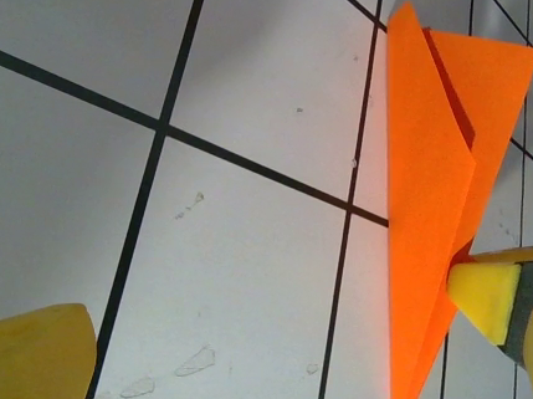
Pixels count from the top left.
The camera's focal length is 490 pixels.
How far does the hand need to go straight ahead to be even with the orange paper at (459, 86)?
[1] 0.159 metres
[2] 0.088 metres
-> 1
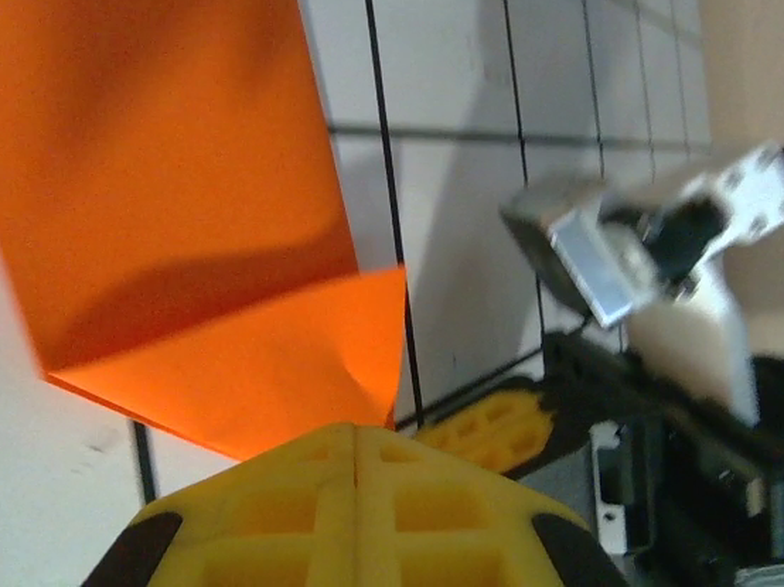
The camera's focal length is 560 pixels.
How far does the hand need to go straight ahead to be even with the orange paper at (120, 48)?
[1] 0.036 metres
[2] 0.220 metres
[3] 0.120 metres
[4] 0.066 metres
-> 4
